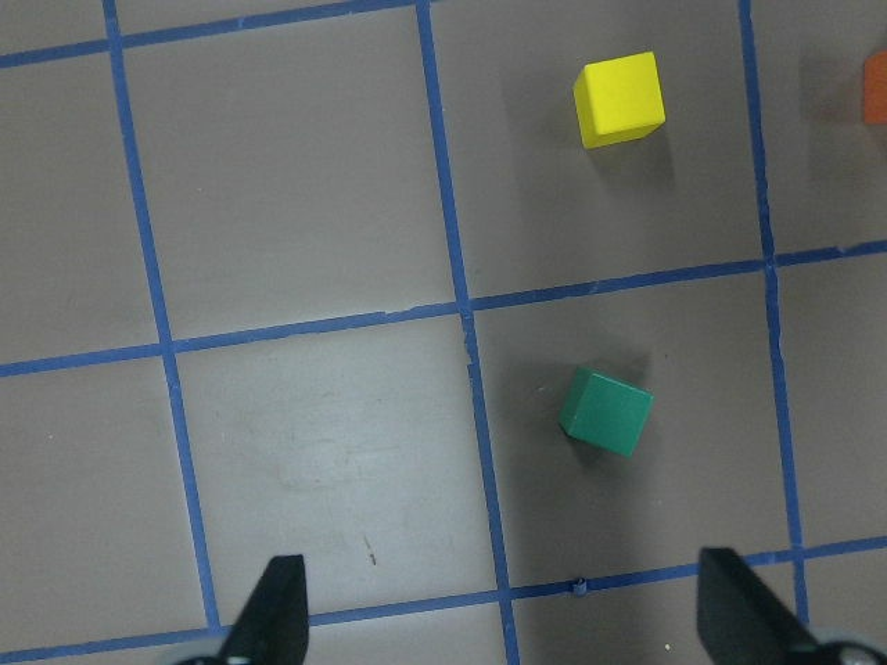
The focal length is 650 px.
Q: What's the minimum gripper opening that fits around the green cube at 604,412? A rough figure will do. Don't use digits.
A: six centimetres
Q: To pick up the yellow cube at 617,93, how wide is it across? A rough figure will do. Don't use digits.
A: six centimetres
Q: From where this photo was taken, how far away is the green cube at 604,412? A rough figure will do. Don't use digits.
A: forty-six centimetres
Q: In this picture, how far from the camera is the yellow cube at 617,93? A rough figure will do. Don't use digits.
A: forty-five centimetres
